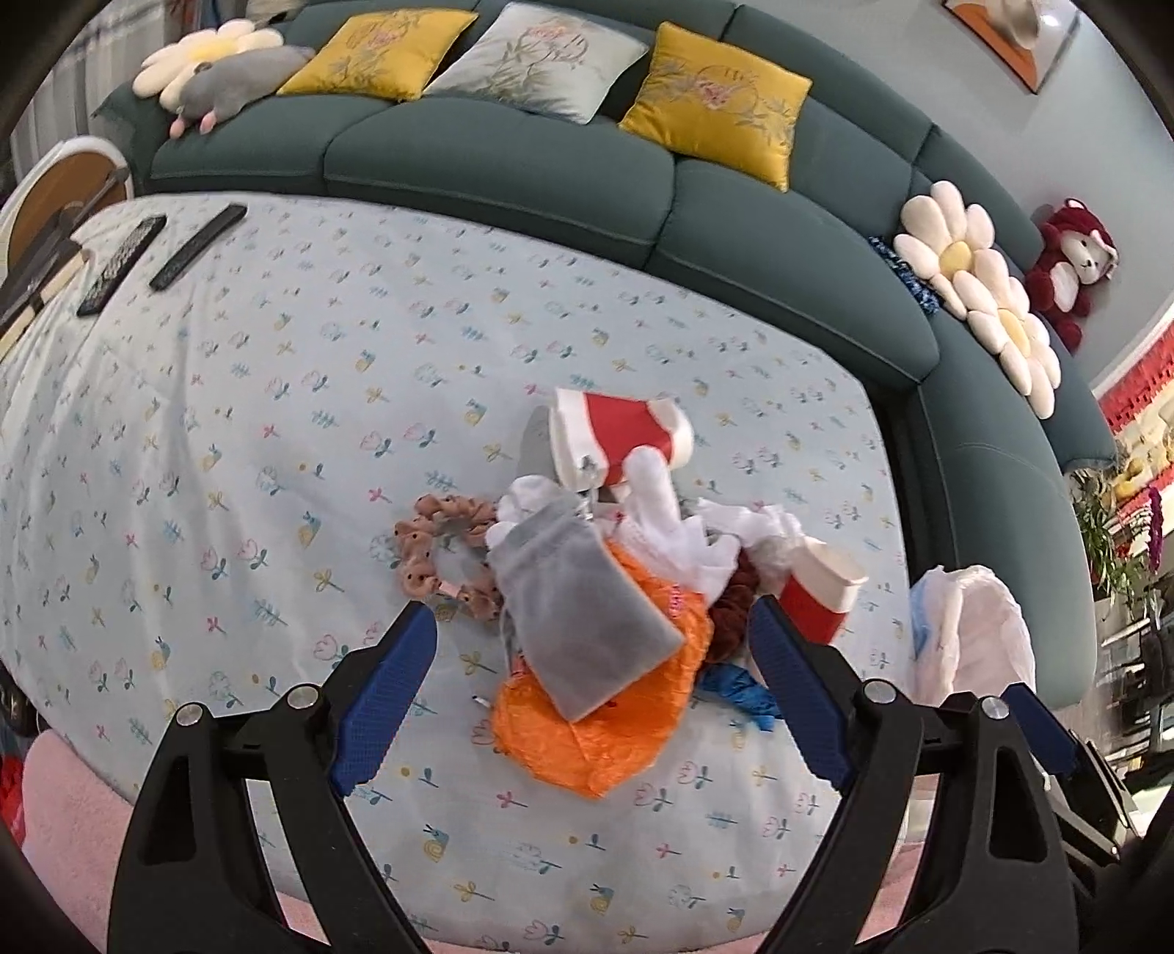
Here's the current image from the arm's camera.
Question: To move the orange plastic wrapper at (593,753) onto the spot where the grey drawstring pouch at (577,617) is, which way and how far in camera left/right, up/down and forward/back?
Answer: 0.007 meters left, 0.072 meters up, 0.005 meters forward

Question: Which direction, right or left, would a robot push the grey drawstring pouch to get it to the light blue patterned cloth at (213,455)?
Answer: left

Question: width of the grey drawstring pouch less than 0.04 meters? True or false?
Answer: false

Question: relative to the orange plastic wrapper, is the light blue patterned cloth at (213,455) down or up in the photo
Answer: up

